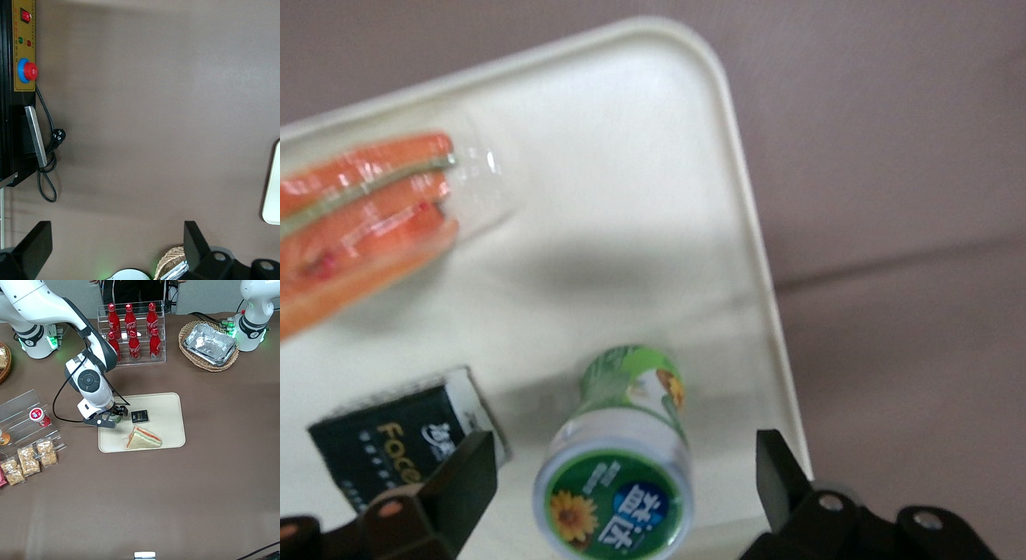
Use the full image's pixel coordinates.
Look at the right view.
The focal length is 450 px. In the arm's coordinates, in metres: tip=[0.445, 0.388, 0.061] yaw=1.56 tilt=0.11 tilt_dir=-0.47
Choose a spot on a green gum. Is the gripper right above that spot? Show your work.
Green gum: at (617, 490)
Where the gripper would land: (629, 434)
Error right in the image ≈ -0.003 m
Error up in the image ≈ -0.011 m
Image right, in the arm's axes = (cos(yaw), sin(yaw)) = (cos(1.56), sin(1.56)) = (0.011, 1.000)
Image up, in the arm's axes = (-sin(yaw), cos(yaw)) = (-1.000, 0.011)
Move = error right · image right + error up · image up = -0.003 · (0.011, 1.000) + (-0.011) · (-1.000, 0.011) = (0.011, -0.003) m
New position = tip + move = (0.445, 0.388) + (0.011, -0.003) = (0.456, 0.385) m
Distance to move = √(0.011² + (-0.003)²) = 0.011 m
Lined up (within 0.02 m)? 0.011 < 0.02, so yes
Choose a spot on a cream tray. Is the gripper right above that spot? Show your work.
Cream tray: at (628, 174)
Where the gripper would land: (629, 434)
Error right in the image ≈ -0.005 m
Error up in the image ≈ 0.088 m
Image right, in the arm's axes = (cos(yaw), sin(yaw)) = (cos(1.56), sin(1.56)) = (0.011, 1.000)
Image up, in the arm's axes = (-sin(yaw), cos(yaw)) = (-1.000, 0.011)
Move = error right · image right + error up · image up = -0.005 · (0.011, 1.000) + 0.088 · (-1.000, 0.011) = (-0.088, -0.004) m
New position = tip + move = (0.445, 0.388) + (-0.088, -0.004) = (0.357, 0.384) m
Distance to move = √((-0.088)² + (-0.004)²) = 0.088 m
Lined up (within 0.02 m)? 0.088 ≥ 0.02, so no
